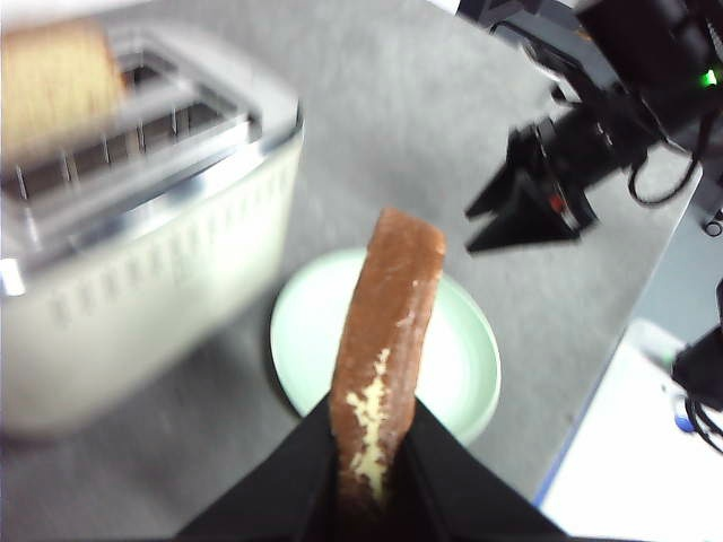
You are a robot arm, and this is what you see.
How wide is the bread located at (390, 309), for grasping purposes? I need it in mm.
approx. 14 mm
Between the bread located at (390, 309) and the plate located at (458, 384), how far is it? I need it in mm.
approx. 390 mm
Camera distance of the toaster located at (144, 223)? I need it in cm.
approx. 26.1 cm
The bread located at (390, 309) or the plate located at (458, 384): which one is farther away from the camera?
the plate
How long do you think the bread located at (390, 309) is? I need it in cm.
approx. 5.6 cm
